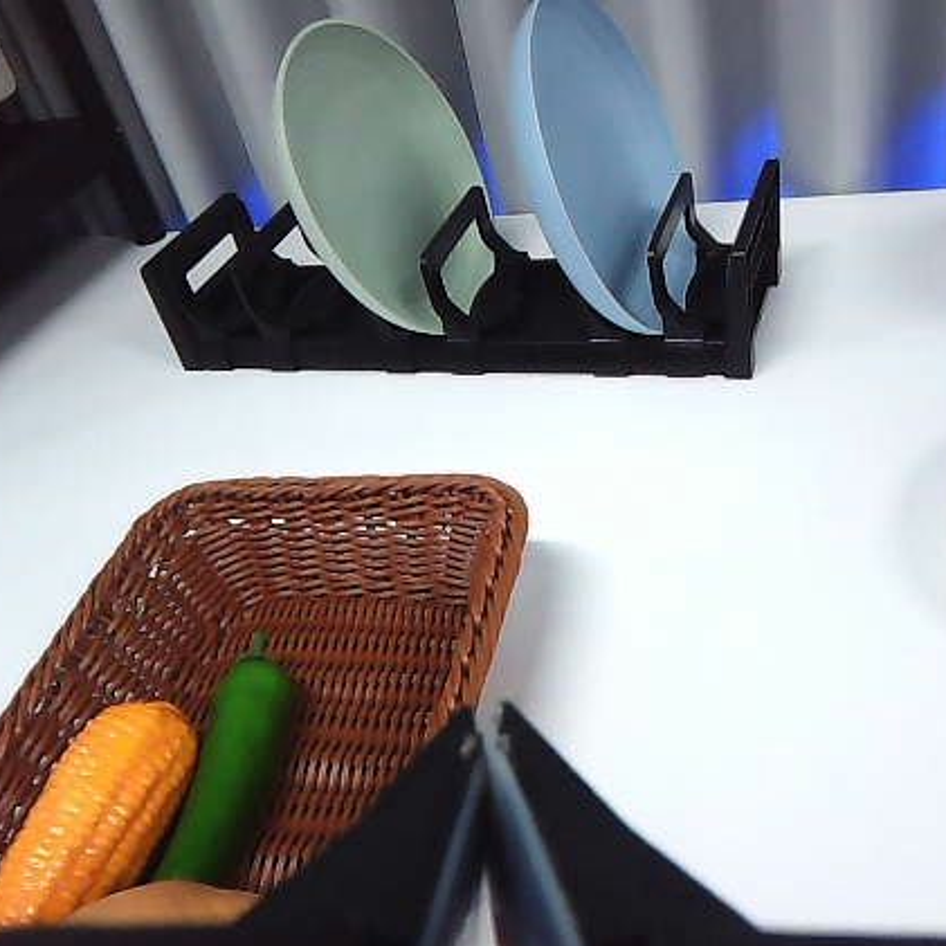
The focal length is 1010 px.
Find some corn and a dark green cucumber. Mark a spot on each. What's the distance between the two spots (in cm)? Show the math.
Corn: at (106, 803), depth ≈ 36.4 cm
Dark green cucumber: at (241, 751), depth ≈ 39.6 cm
Difference in the image plane ≈ 4.2 cm
Depth difference = 39.6 − 36.4 = 3.2 cm
Distance = √(difference in the image plane² + depth difference²) = √(4.2² + 3.2²) = 5.3 cm
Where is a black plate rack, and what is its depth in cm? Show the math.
Pixel: (268, 313)
Edges: (460, 201), (460, 371)
Size in the image = 371 − 201 = 170 px
True size ≈ 11.2 cm
Distance from the camera = focal length × true size / size in the image = 1010 × 11.2 / 170 = 66.5 cm
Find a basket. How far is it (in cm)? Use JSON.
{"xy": [376, 583], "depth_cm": 49.0}
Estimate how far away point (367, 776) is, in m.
0.41
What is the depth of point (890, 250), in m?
0.67
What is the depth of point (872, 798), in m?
0.38
